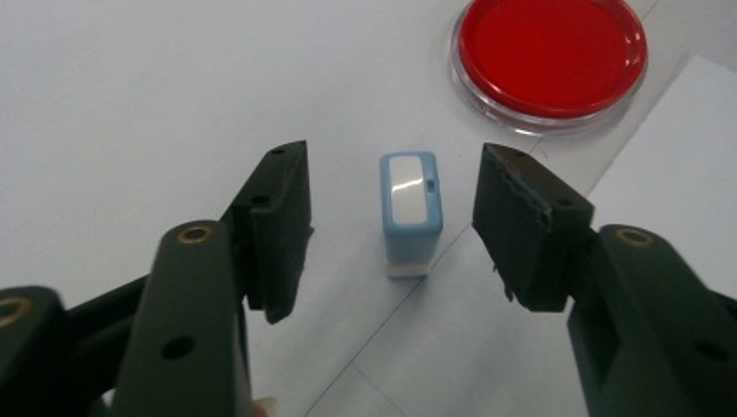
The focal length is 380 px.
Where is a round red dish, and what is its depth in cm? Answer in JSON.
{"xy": [553, 52], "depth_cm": 15.8}
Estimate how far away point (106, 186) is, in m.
0.169
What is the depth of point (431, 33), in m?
0.183
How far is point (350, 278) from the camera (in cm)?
14.6
